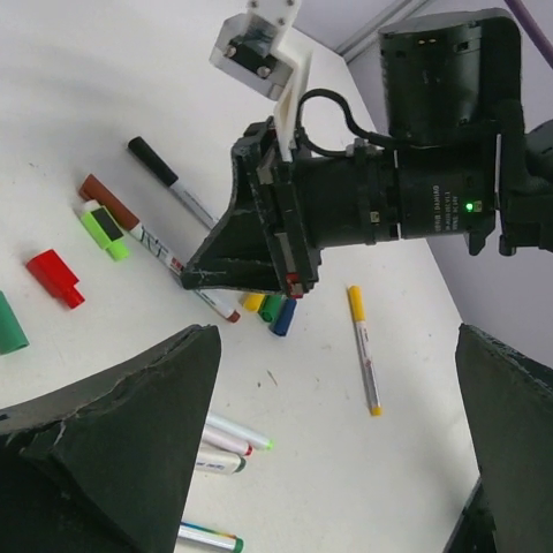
1. What's the camera depth reading for the red cap at (x=46, y=267)?
0.242 meters
2. What's the camera depth reading for the yellow pen cap at (x=355, y=294)?
0.501 meters
3. What's the camera depth reading for the green cap at (x=7, y=336)?
0.218 meters
4. The gripper needs to line up with the green cap at (x=7, y=336); what side-to-side move does that take?
left 0.161 meters
5. Left or right of the gripper: the yellow pen cap at (x=355, y=294)?
right
6. I'm aiming for the red cap at (x=46, y=267): left or right from here?
left
